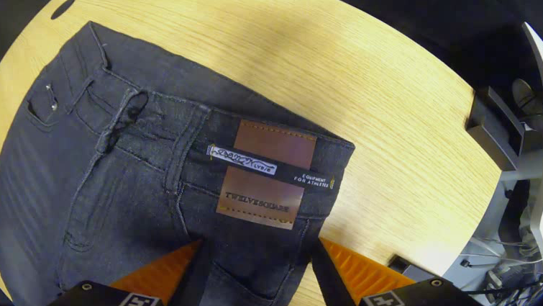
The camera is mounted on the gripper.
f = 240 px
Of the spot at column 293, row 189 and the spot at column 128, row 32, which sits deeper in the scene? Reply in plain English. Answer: I think the spot at column 128, row 32.
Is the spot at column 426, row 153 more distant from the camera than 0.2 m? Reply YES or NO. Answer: NO.
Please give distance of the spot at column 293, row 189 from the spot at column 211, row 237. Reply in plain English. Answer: 0.062 m
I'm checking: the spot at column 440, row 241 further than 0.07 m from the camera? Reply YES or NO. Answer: YES.
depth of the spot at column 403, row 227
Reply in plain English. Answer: About 0.141 m from the camera.
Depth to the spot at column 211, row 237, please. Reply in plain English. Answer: Looks like 0.132 m.
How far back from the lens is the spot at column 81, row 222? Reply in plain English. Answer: 0.127 m or so.
